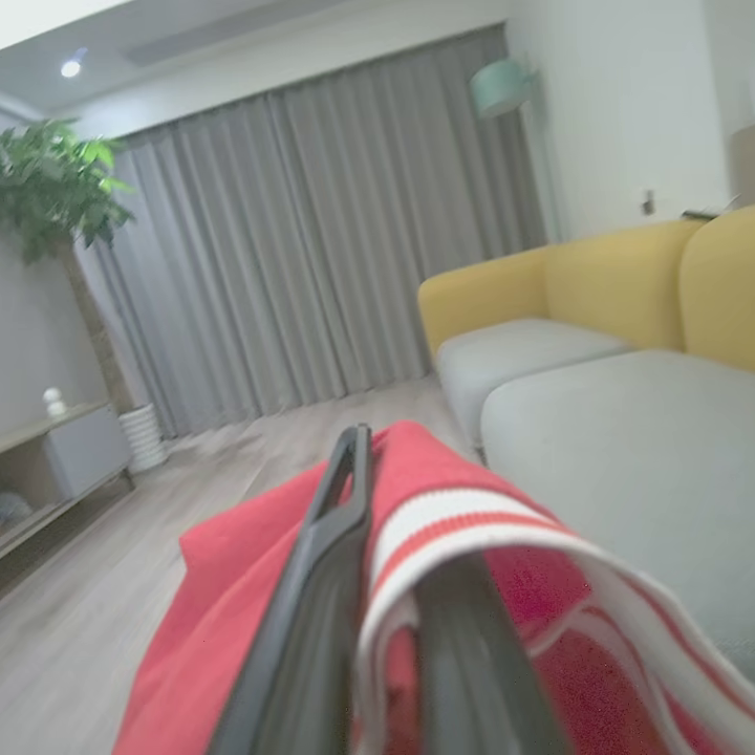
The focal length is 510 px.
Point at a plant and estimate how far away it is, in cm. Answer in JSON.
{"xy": [43, 190], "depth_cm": 251.2}
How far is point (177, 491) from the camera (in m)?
2.489
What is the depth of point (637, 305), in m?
1.625
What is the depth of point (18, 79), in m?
2.744
